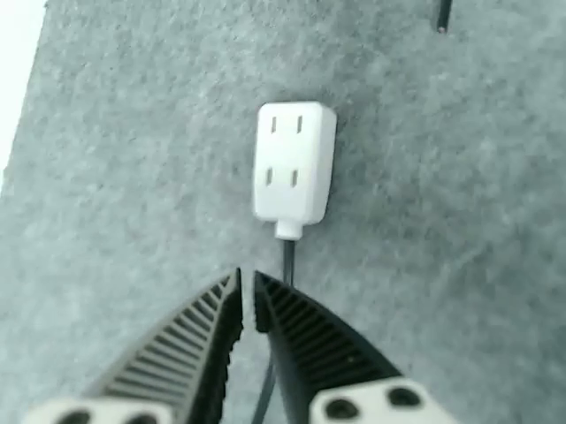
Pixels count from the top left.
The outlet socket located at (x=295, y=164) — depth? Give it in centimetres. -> 17.9 centimetres
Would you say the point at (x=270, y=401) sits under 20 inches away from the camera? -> yes
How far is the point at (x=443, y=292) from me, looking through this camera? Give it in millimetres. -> 169 millimetres
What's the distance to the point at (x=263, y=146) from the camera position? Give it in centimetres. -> 18.4 centimetres
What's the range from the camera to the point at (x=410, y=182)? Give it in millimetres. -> 171 millimetres
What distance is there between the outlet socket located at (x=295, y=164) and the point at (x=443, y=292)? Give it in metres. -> 0.083 metres
